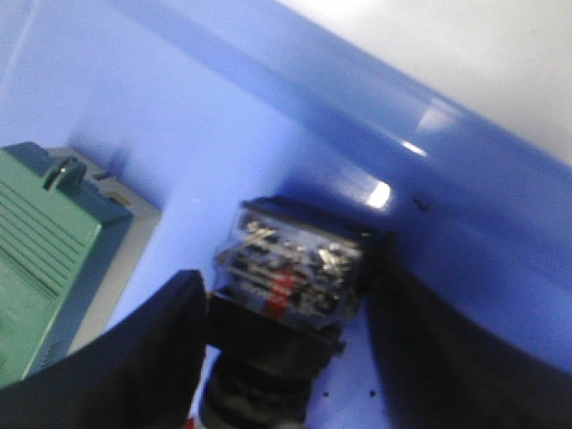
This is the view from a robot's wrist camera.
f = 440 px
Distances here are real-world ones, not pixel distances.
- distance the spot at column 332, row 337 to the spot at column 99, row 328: 8.3 centimeters
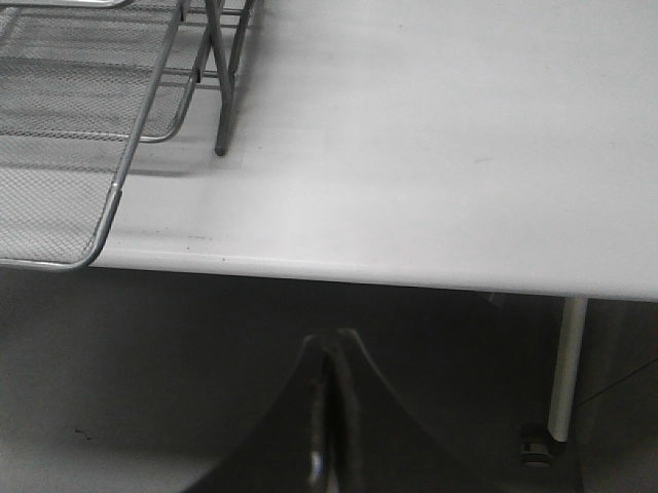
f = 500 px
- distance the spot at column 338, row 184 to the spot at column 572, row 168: 21.3 centimeters
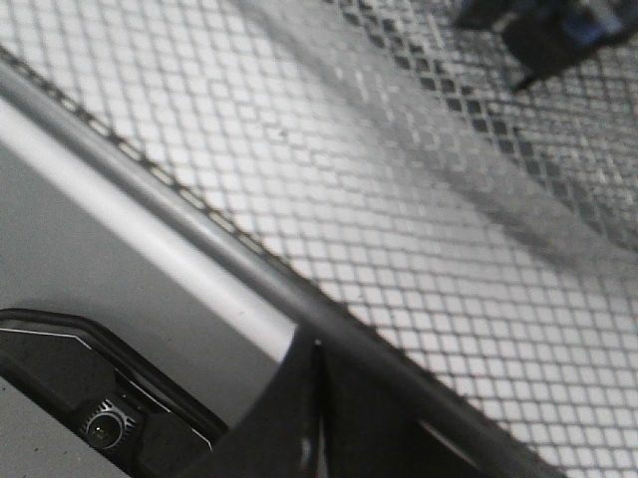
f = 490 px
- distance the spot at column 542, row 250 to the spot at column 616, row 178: 4.2 centimeters
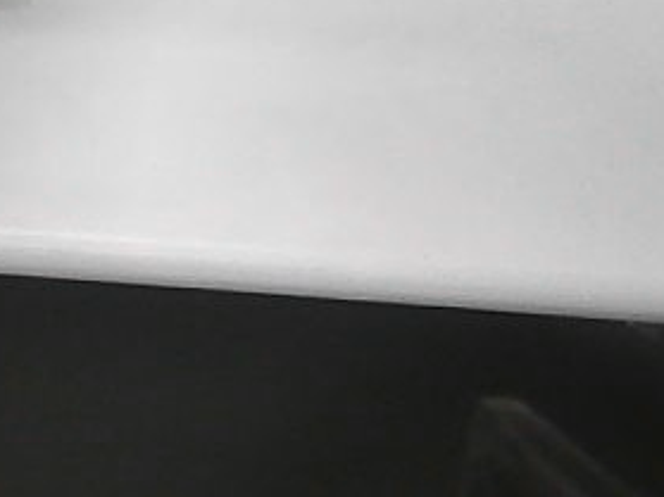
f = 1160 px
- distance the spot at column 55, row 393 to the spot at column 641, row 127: 73.1 centimeters
